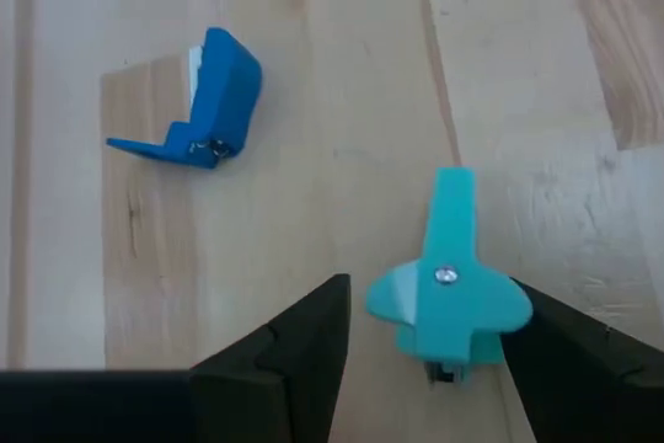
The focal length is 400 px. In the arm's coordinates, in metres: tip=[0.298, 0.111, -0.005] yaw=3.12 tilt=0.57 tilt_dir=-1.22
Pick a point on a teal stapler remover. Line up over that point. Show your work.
Teal stapler remover: at (448, 289)
Spot straight below the gripper: (424, 290)
Error right in the image ≈ 0.010 m
Error up in the image ≈ 0.000 m
Image right, in the arm's axes = (cos(yaw), sin(yaw)) = (cos(3.12), sin(3.12)) = (-1.000, 0.022)
Image up, in the arm's axes = (-sin(yaw), cos(yaw)) = (-0.022, -1.000)
Move = error right * image right + error up * image up = 0.010 * (-1.000, 0.022) + 0.000 * (-0.022, -1.000) = (-0.010, 0.000) m
Goal = tip + move = (0.298, 0.111) + (-0.010, 0.000) = (0.288, 0.111) m
Distance to move = sqrt((-0.010)^2 + 0.000^2) = 0.010 m
Lined up to begin with (within 0.02 m)? 0.010 < 0.02, so yes
